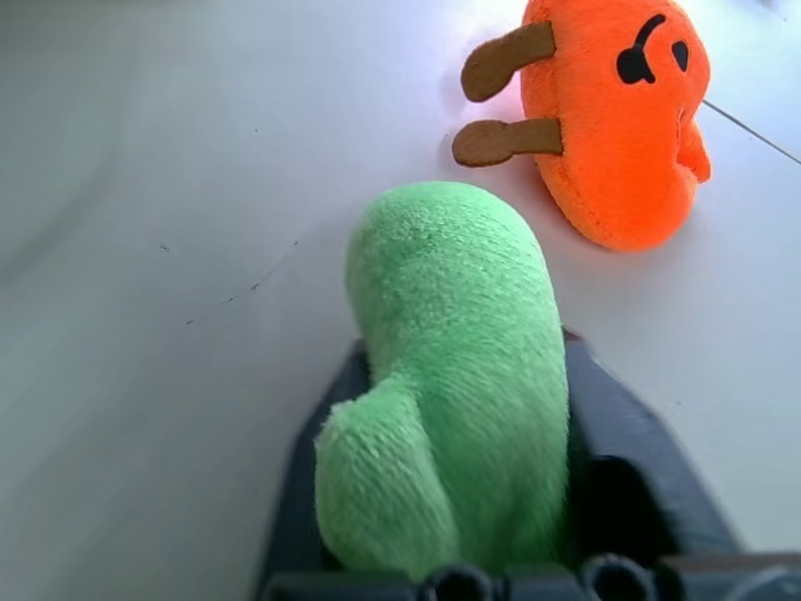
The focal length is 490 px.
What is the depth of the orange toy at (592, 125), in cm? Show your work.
True span ≈ 7.2 cm
Opposite edges: (467, 125), (696, 125)
Apparent span = 696 - 467 = 229 px
Depth = focal length · true span / apparent span = 490 · 7.2 / 229 = 15.4 cm
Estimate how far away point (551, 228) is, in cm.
15.9
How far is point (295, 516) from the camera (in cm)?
6.0
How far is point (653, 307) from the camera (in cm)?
15.8
